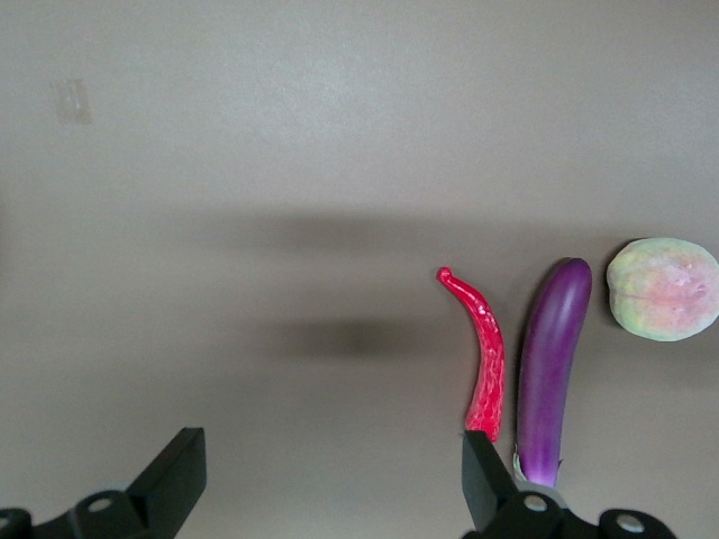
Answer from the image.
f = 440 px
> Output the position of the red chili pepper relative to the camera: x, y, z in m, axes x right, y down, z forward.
(0.104, 0.104, 0.361)
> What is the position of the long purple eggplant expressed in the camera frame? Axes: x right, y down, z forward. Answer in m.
(0.152, 0.027, 0.334)
